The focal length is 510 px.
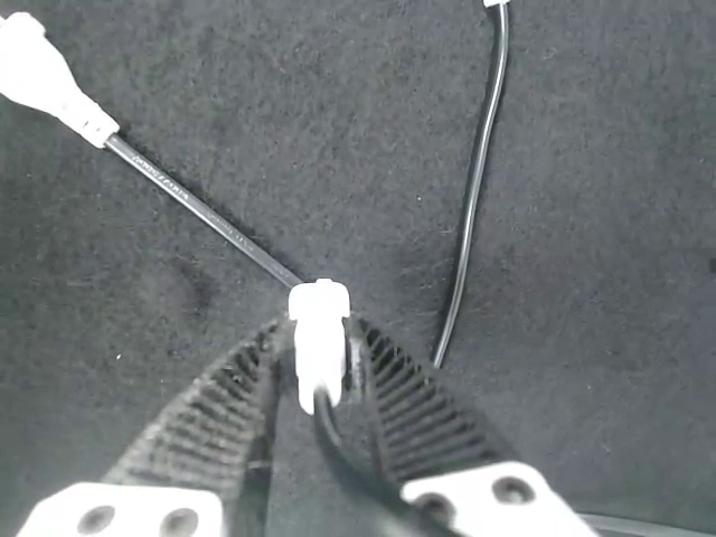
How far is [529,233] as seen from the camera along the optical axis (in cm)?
16.8

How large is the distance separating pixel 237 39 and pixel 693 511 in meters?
0.23

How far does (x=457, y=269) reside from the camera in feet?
0.55

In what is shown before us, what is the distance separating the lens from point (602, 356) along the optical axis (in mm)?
175

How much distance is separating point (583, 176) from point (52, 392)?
189 mm

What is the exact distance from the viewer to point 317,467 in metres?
0.18

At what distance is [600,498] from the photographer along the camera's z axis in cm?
18.3

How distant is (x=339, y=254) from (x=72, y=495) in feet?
0.34

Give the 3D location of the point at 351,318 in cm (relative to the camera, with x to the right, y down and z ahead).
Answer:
(0.0, 1.4, 12.6)

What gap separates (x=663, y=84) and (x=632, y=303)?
0.07m

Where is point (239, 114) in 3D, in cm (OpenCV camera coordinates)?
(-3.5, -4.6, 15.9)

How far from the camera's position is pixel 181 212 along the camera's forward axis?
6.40 inches

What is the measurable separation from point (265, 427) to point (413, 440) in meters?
0.03

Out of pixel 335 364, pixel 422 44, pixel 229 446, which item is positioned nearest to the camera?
pixel 229 446

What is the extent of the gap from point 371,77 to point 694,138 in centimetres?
10.6

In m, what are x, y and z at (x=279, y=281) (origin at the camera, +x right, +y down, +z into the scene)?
(-0.024, 0.007, 0.167)

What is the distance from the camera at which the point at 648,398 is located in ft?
0.58

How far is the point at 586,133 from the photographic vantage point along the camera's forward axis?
0.16 metres

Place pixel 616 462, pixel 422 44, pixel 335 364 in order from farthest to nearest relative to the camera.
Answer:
pixel 616 462 → pixel 422 44 → pixel 335 364

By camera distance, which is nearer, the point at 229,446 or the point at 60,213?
the point at 229,446

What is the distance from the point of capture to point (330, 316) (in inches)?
4.85

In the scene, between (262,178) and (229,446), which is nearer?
(229,446)

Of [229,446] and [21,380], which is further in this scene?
[21,380]
